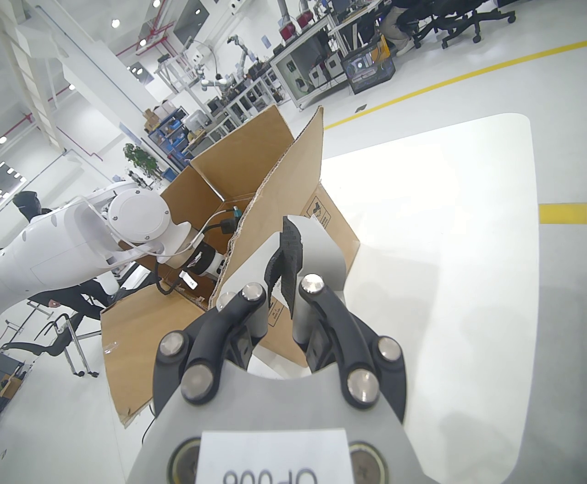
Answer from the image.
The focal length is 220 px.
The z-distance from the camera to the surface at column 79, row 388 is 2.12 metres.
The surface at column 425, row 73 sits 2.21 metres from the camera.
The distance from the camera to the surface at column 479, row 62 is 1.77 metres.
Along the camera's viewing axis, the surface at column 307, row 62 is 3.48 metres out.
When the surface at column 342, row 72 and the surface at column 158, row 92 are compared by camera distance, the farther is the surface at column 158, row 92.
The segment joining the surface at column 425, row 73 and the surface at column 158, row 92 has a length of 6.18 metres.
Along the camera's viewing axis, the surface at column 83, row 467 is 1.39 metres out.
